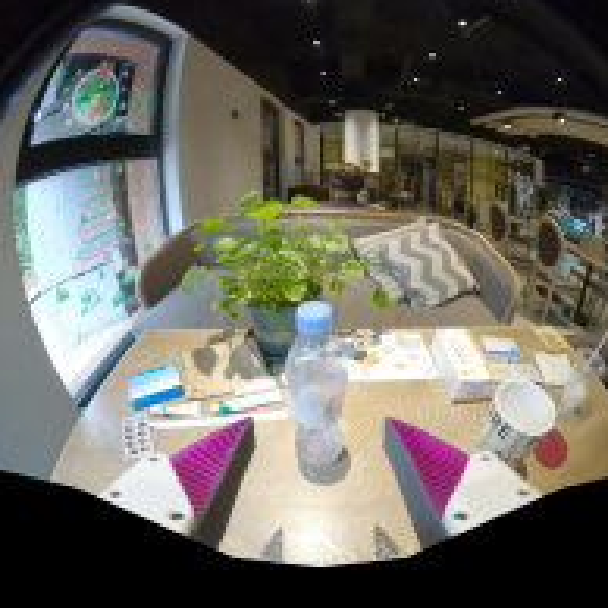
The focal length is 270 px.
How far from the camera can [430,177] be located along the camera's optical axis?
17.219ft

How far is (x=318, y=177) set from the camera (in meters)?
5.79

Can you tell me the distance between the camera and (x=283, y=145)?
13.181 ft

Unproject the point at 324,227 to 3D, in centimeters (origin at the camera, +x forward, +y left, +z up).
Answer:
(143.5, -10.6, 41.5)

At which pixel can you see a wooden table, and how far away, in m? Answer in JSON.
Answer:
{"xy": [352, 499], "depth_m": 0.260}

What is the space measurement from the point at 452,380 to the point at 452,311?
2.656 feet

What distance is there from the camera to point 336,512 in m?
0.25

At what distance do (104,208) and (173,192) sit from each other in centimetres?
56.9

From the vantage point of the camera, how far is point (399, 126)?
16.121ft

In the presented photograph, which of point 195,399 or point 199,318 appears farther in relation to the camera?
point 199,318

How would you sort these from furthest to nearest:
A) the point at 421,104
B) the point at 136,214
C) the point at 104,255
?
the point at 421,104 > the point at 136,214 > the point at 104,255

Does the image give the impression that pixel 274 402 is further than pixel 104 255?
No

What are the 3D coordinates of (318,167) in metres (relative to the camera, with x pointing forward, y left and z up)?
(5.693, -0.279, 3.114)

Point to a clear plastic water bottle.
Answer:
(318,387)

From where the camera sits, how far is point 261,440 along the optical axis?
1.149 ft

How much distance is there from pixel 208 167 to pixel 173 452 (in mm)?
2116

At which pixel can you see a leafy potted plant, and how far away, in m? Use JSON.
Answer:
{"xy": [280, 261], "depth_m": 0.437}

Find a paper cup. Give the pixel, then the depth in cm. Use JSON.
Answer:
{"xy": [521, 418], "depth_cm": 23.5}

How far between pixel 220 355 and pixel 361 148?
5.08 metres

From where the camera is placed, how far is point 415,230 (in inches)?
50.66

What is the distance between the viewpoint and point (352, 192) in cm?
158.6
